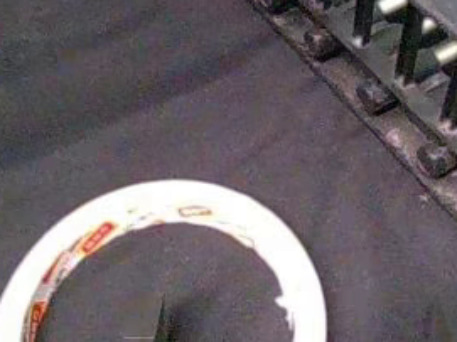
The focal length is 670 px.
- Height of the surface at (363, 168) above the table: 0.0 centimeters
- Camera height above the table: 18.5 centimeters
